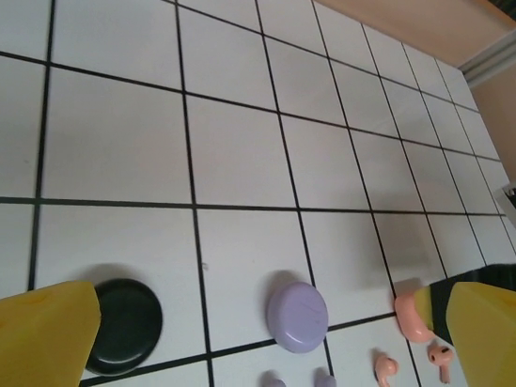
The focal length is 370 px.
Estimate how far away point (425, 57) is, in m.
0.649
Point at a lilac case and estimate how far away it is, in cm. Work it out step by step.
Location: (297, 317)
Endpoints: (297, 281), (297, 352)
Size in the image = 352 - 281 = 71 px
Physical size: about 4.8 cm
Distance from the camera = focal length * physical size / size in the image = 370 * 4.8 / 71 = 25.0 cm
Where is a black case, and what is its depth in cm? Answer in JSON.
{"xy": [124, 326], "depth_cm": 20.4}
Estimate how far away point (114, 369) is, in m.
0.191
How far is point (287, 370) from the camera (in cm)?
26.1
